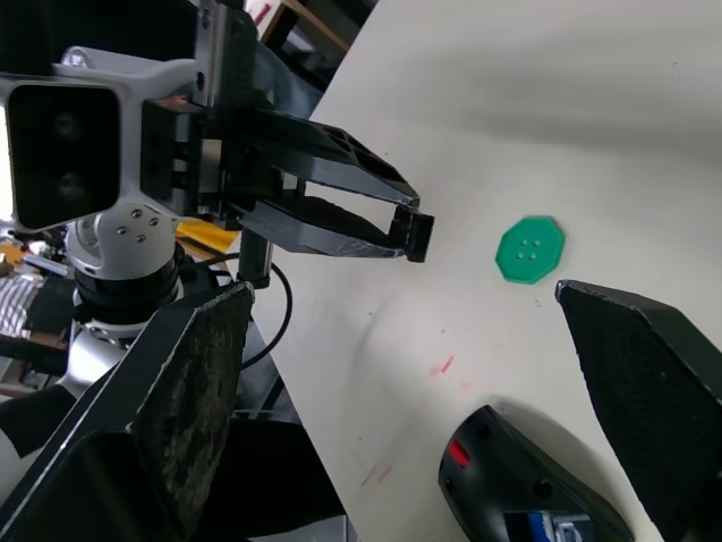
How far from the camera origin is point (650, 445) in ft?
0.235

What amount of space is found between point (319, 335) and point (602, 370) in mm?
343

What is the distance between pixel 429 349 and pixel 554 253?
10.7cm

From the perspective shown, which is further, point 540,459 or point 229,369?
point 540,459

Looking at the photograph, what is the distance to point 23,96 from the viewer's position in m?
0.116

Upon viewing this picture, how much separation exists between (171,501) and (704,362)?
0.264 feet

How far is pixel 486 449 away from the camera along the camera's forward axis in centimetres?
22.7

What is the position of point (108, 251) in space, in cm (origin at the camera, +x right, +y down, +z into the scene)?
(-13.5, -1.1, 23.0)

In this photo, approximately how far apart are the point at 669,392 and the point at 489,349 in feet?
0.696

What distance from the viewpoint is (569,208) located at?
269 mm

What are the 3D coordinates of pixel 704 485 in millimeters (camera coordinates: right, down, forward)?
(49, 30, 61)

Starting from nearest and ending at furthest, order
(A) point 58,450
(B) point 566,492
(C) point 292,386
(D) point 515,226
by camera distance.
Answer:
(A) point 58,450, (B) point 566,492, (D) point 515,226, (C) point 292,386

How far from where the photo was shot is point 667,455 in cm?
6.8

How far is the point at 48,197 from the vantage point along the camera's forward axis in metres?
0.132

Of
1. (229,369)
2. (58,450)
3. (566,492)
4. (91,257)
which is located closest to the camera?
(58,450)

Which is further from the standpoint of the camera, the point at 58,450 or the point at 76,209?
the point at 76,209

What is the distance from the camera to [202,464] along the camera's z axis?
7.1cm

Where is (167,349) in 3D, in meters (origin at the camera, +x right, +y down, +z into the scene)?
(-0.029, 0.012, 0.065)

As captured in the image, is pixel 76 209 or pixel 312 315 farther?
pixel 312 315

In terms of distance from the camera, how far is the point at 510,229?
29.1 cm

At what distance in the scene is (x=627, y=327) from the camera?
0.076 m

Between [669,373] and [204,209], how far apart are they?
5.38 inches
